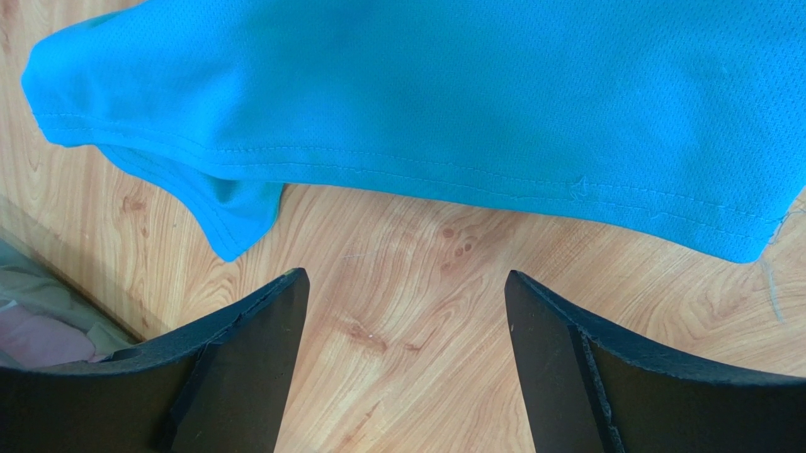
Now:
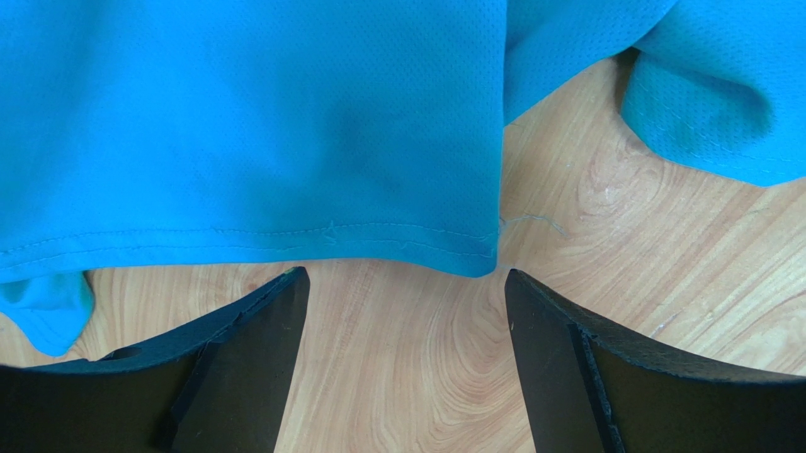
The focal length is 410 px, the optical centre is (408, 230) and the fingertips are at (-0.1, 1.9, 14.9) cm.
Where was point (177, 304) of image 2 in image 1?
[358, 234]
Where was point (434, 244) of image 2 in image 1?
[700, 221]
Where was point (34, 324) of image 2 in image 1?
[215, 227]
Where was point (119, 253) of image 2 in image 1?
[341, 172]
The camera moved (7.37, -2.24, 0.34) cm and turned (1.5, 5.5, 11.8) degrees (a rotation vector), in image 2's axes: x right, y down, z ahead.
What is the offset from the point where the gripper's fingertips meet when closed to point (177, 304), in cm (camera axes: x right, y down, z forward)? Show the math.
In image 1: (358, 234)
Lens distortion: small
With the camera's turn undone = (358, 234) rotated by (-1.5, -5.5, -11.8) degrees = (321, 259)
Shift in x = 321 - 177 = 144 px
Pixels from centre = 321 - 408 = -87 px
Depth = (focal length · move right - pixels from centre · move ahead) / shift = (410 · 7.37 - (-87) · 0.34) / 144 = (3021.7 - (-29.58)) / 144 = 3051.28 / 144 = 21.2 cm
Right of the camera ≈ -12.1 cm
Down from the camera ≈ 3.8 cm
Offset = (right, down, depth) - fingertips = (-12.1, 3.8, 21.2) - (-0.1, 1.9, 14.9) = (-12.0, 1.9, 6.3) cm
Between the fingers? no
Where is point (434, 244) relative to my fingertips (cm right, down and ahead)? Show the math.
In image 1: (700, 221)
Lens distortion: small
With the camera's turn undone = (700, 221) rotated by (-1.5, -5.5, -11.8) degrees = (638, 180)
Shift in x = 638 - 434 = 204 px
Pixels from centre = 638 - 408 = 230 px
Depth = (focal length · move right - pixels from centre · move ahead) / shift = (410 · 7.37 - 230 · 0.34) / 204 = (3021.7 - 78.2) / 204 = 2943.5 / 204 = 14.4 cm
Right of the camera = (x - centre x) · depth / focal length = (434 - 408) · 14.4 / 410 = 0.9 cm
Down from the camera = (y - centre y) · depth / focal length = (244 - 230) · 14.4 / 410 = 0.5 cm
Offset = (right, down, depth) - fingertips = (0.9, 0.5, 14.4) - (-0.1, 1.9, 14.9) = (1.0, -1.4, -0.5) cm
Between the fingers? maybe
